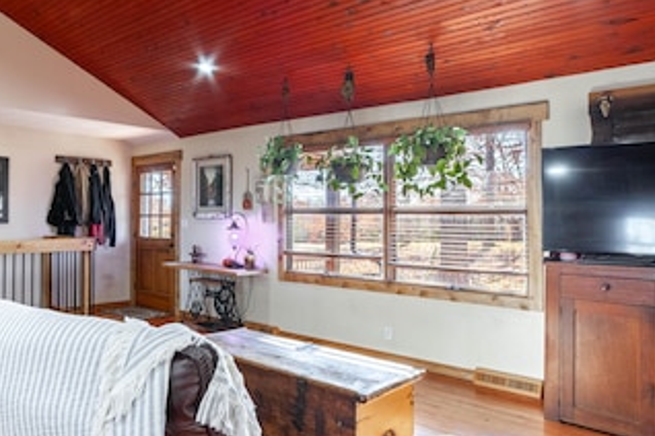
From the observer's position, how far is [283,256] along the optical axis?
578 centimetres

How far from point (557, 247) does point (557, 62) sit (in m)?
1.30

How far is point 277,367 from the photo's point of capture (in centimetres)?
285

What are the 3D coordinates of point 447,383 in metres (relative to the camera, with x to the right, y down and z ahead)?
(0.87, 1.30, 4.68)

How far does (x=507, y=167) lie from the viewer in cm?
460

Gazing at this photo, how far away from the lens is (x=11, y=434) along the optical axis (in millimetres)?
1023

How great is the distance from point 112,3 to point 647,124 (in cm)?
386

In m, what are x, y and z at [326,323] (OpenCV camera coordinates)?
(-0.07, 1.02, 5.48)

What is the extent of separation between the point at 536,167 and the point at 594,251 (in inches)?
32.3

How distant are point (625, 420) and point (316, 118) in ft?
11.0

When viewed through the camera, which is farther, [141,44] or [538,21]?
[141,44]

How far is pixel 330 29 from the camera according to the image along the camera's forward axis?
4.11m

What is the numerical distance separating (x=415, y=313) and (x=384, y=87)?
1.94 meters

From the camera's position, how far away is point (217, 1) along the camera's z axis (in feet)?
12.9

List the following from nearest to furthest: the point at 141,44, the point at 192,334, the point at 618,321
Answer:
1. the point at 192,334
2. the point at 618,321
3. the point at 141,44

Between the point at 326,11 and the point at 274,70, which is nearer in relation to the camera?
the point at 326,11

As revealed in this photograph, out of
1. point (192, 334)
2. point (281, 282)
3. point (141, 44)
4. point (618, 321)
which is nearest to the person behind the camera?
point (192, 334)

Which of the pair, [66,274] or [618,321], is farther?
[66,274]

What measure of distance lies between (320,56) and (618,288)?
255cm

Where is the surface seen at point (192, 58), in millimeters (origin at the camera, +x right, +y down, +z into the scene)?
(-1232, -1444, 4729)

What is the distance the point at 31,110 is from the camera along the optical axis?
4791 millimetres

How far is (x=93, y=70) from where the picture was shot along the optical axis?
523 cm

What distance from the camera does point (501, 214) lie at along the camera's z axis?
182 inches
